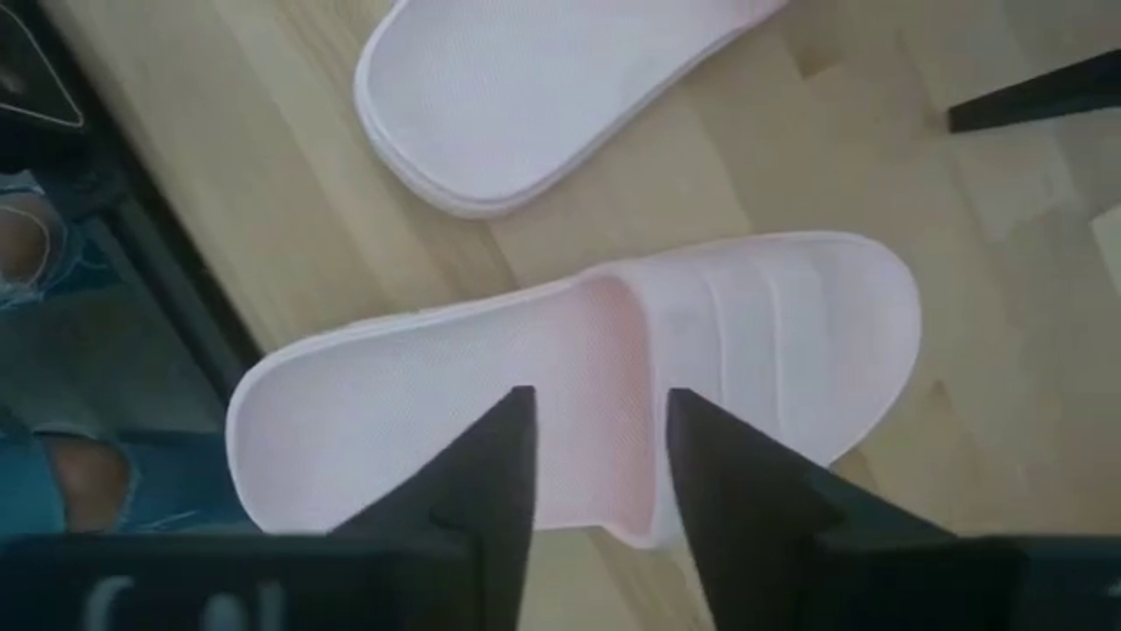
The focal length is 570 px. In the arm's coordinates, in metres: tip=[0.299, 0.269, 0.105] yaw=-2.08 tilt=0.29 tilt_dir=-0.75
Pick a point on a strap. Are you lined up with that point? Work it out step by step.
Strap: at (769, 333)
Going straight down, the gripper lands at: (572, 348)
Offset right in the picture ~ 0.062 m
Offset up in the picture ~ 0.006 m
Picture right, in the arm's axes = (cos(yaw), sin(yaw)) = (cos(-2.08), sin(-2.08)) = (-0.487, -0.873)
Picture up, in the arm's axes = (-sin(yaw), cos(yaw)) = (0.873, -0.487)
Move = offset right * picture right + offset up * picture up = 0.062 * (-0.487, -0.873) + 0.006 * (0.873, -0.487) = (-0.025, -0.057) m
Goal = tip + move = (0.299, 0.269) + (-0.025, -0.057) = (0.274, 0.212) m
Distance to move = sqrt((-0.025)**2 + (-0.057)**2) = 0.062 m
Lined up (within 0.02 m)? 0.062 >= 0.02, so no
